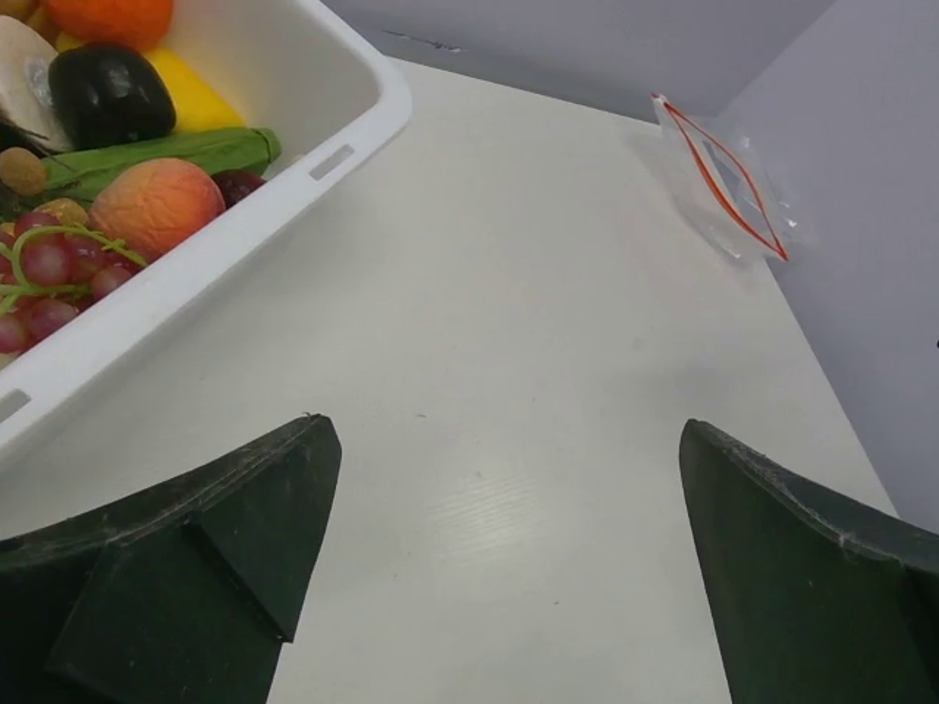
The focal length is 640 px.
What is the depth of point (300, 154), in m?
0.45
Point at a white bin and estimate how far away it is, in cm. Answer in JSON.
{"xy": [313, 87], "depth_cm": 42.9}
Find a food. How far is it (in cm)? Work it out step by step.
Location: (109, 94)
Edges: (103, 45), (119, 143)
Apparent size = √((119 − 103)² + (143 − 45)²) = 99 px
Real size ≈ 5.5 cm
Distance = focal length × real size / apparent size = 640 × 5.5 / 99 = 35.6 cm
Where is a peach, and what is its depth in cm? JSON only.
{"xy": [162, 201], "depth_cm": 32.5}
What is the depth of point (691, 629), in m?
0.53
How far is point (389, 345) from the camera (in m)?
0.49
